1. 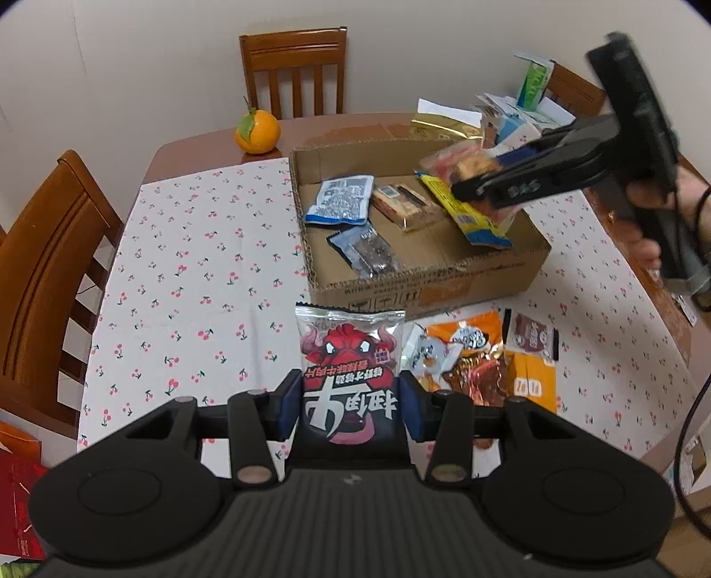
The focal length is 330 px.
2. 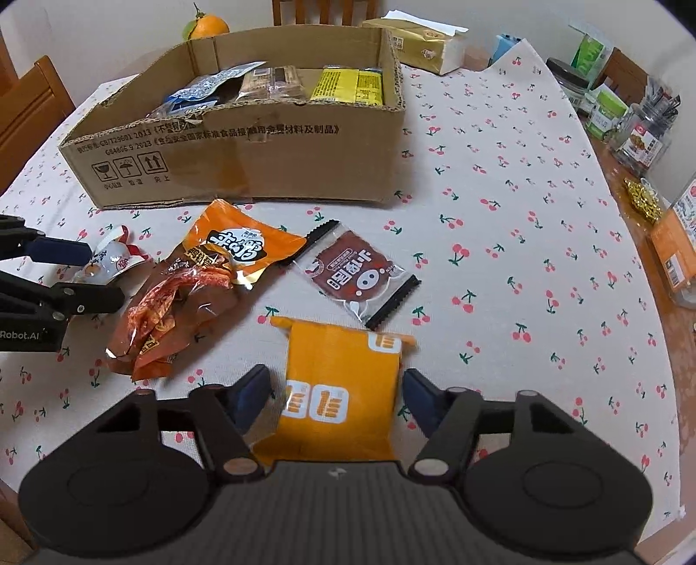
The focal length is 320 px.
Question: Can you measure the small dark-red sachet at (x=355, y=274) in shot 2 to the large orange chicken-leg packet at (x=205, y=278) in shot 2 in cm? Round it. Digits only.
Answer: 8

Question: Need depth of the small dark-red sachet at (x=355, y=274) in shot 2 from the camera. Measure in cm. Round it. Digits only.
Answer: 19

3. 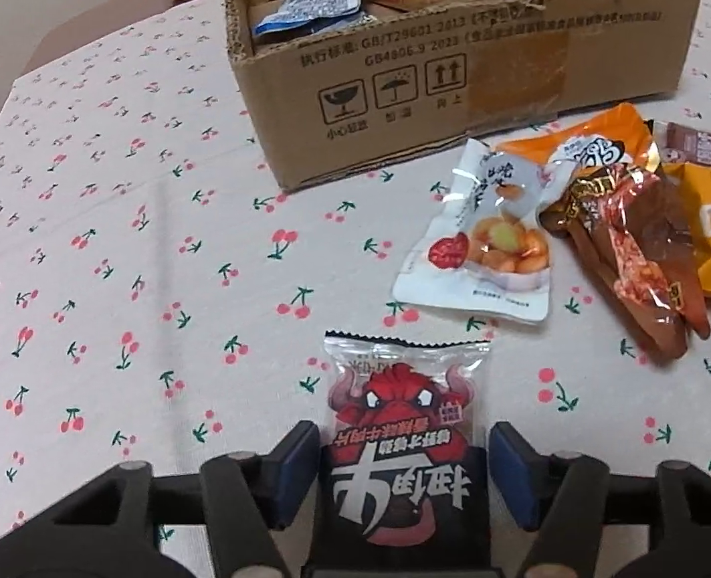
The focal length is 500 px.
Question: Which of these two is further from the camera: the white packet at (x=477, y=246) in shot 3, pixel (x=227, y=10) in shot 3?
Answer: pixel (x=227, y=10) in shot 3

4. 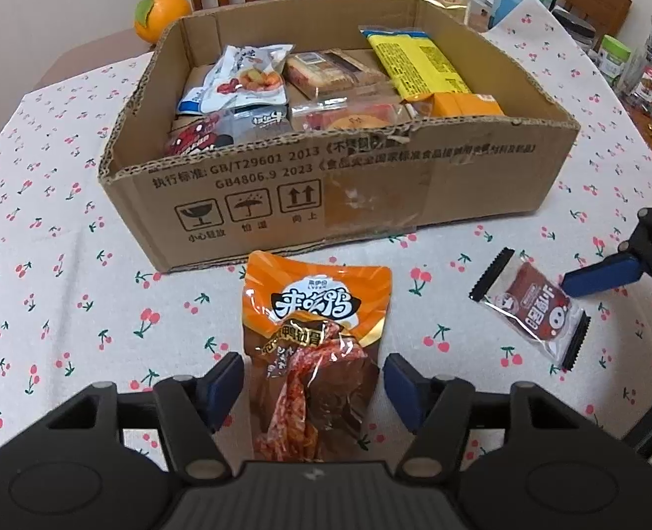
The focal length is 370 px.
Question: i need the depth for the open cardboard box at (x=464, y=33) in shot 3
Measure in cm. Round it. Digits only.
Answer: 19

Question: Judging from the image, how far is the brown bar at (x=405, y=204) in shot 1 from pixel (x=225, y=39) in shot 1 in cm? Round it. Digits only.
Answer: 108

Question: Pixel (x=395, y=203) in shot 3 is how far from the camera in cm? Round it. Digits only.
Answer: 23

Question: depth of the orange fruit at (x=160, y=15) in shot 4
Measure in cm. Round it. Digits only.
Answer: 35

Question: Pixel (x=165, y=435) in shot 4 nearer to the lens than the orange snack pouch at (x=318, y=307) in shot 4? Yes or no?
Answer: Yes

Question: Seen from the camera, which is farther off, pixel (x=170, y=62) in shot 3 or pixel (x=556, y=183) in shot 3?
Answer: pixel (x=170, y=62) in shot 3

